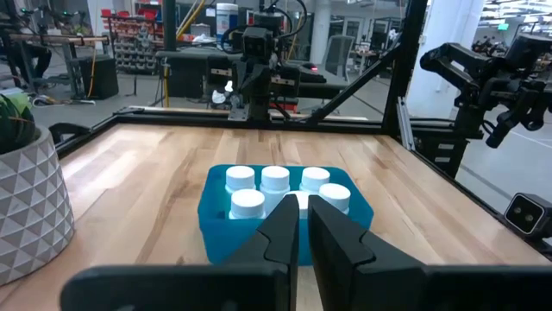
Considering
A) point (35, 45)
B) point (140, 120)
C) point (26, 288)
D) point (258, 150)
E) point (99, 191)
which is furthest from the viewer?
point (35, 45)

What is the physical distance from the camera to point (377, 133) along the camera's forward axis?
86.0 cm

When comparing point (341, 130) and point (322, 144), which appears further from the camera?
point (341, 130)

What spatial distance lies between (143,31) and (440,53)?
436.9cm

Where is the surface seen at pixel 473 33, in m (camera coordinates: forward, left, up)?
(3.095, -2.194, 1.400)

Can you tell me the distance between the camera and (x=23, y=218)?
0.271 m

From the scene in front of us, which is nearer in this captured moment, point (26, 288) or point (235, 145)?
point (26, 288)

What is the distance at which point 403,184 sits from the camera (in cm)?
55.7

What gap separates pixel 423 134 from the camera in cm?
100.0

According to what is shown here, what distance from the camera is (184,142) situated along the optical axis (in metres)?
0.659

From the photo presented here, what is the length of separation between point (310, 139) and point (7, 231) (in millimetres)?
592

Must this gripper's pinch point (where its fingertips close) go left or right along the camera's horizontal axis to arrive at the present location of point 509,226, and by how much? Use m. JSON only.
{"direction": "right", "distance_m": 0.373}

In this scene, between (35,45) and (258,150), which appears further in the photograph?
(35,45)

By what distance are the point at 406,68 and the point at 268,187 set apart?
2.072 feet

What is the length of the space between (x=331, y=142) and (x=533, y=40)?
18.75 inches

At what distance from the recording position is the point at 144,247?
0.356 metres

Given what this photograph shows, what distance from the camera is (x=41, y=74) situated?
3.821m

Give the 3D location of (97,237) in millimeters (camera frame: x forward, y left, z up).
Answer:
(365, 240, -104)

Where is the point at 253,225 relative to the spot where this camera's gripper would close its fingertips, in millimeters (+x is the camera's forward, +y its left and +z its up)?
(178, 36, -50)

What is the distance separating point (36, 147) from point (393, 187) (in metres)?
0.544

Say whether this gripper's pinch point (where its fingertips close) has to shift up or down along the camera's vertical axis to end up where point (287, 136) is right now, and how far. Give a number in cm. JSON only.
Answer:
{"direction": "up", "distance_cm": 7.8}

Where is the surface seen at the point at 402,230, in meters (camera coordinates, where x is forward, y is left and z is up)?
(0.427, -0.191, -0.110)

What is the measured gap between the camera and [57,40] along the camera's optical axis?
11.218 feet

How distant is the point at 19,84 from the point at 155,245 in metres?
4.703

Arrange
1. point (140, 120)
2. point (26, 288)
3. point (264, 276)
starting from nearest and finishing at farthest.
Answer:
point (264, 276)
point (26, 288)
point (140, 120)

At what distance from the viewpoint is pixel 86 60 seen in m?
3.640

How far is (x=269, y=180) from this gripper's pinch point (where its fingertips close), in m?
0.241
